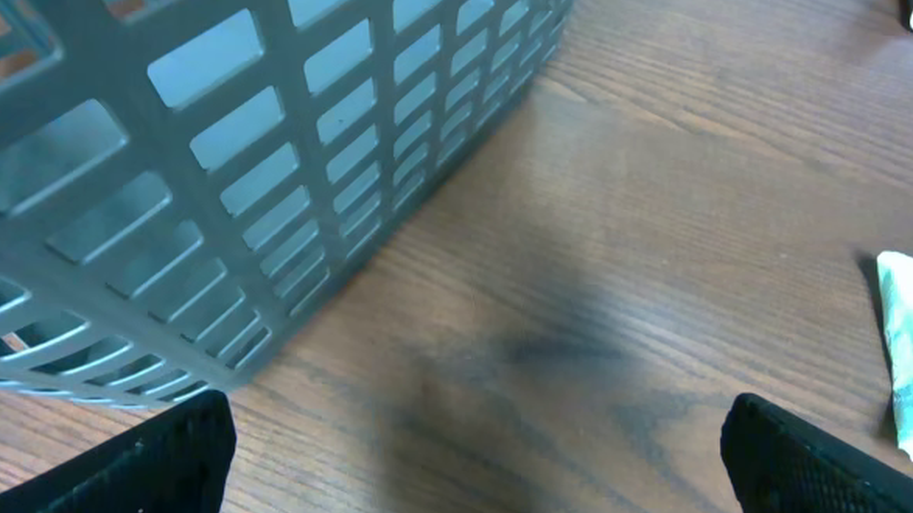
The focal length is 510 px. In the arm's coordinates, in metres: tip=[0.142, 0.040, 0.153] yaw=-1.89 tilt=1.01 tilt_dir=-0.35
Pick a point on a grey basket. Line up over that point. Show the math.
Grey basket: at (230, 109)
Going straight down, the gripper lands at: (448, 496)
Error right in the picture ≈ -0.060 m
Error up in the picture ≈ 0.069 m
Picture right, in the arm's axes = (cos(yaw), sin(yaw)) = (cos(-1.89), sin(-1.89)) = (-0.314, -0.949)
Picture up, in the arm's axes = (-sin(yaw), cos(yaw)) = (0.949, -0.314)
Move = error right × picture right + error up × picture up = -0.060 × (-0.314, -0.949) + 0.069 × (0.949, -0.314) = (0.084, 0.035) m
Goal = tip + move = (0.142, 0.040) + (0.084, 0.035) = (0.226, 0.075) m
Length of the move = √(0.084² + 0.035²) = 0.091 m
Lined up before the move (within 0.02 m)? 0.091 ≥ 0.02, so no
